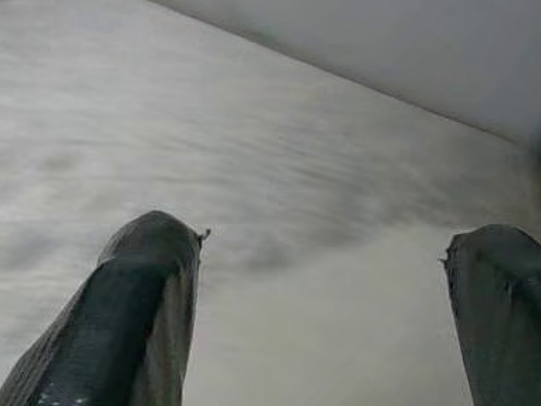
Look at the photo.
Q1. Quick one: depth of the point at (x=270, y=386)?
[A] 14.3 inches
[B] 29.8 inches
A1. A

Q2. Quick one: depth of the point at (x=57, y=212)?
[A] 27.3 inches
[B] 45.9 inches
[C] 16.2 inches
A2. A

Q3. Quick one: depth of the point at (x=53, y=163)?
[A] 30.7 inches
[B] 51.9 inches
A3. A

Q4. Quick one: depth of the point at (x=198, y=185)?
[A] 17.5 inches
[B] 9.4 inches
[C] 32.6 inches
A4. C

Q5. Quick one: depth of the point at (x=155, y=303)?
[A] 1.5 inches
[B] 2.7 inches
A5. B

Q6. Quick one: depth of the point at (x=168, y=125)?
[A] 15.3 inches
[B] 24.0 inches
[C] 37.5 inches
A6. C

